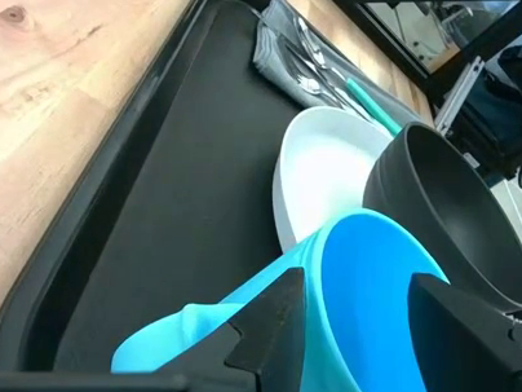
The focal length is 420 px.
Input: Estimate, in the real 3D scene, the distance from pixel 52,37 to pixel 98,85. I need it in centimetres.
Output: 2.9
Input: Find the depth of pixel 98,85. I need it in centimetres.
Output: 21.3
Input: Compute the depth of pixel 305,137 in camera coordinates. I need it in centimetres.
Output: 29.0
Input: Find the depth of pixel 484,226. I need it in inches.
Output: 13.5
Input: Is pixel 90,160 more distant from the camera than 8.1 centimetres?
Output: yes
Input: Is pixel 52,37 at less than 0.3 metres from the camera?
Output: yes
